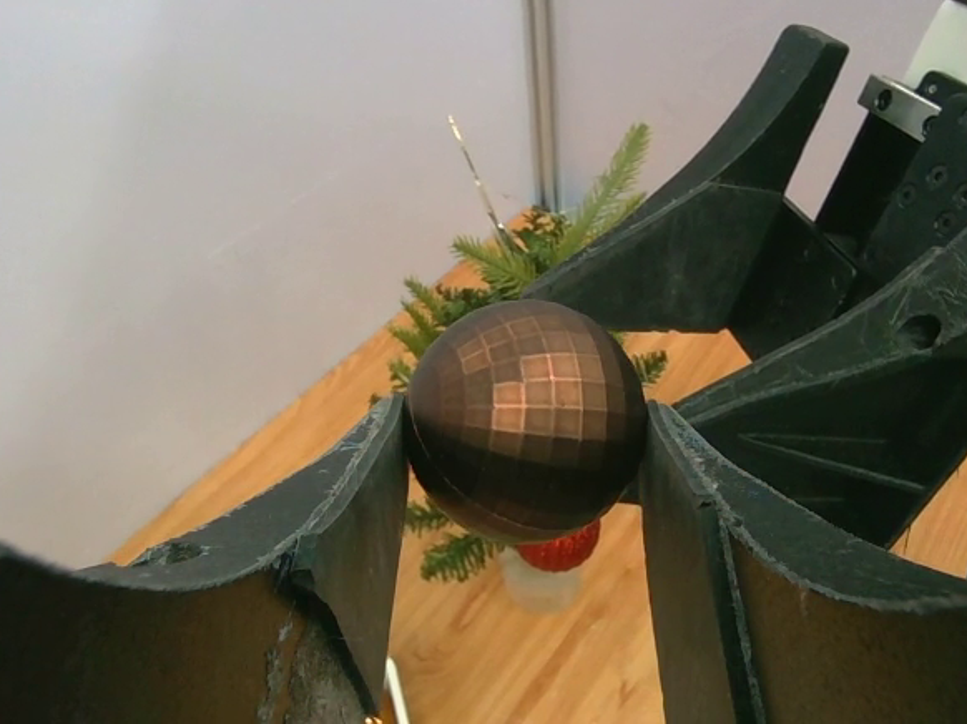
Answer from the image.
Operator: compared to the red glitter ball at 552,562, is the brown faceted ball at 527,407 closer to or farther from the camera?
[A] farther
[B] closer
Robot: B
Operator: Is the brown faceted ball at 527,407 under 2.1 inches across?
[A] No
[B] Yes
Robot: B
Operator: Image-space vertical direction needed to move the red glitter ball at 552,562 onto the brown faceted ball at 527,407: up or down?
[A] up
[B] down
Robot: A
